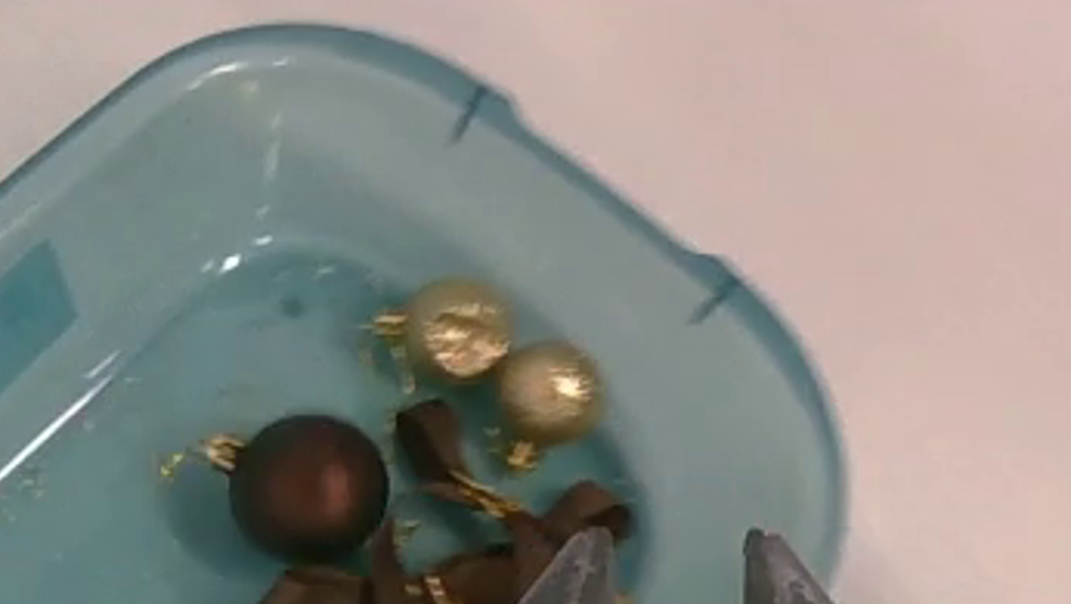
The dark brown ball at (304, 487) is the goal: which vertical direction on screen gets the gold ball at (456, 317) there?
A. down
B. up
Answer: A.
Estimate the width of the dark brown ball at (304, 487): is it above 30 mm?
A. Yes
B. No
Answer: A.
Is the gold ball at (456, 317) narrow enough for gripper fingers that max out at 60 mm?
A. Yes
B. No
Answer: A.
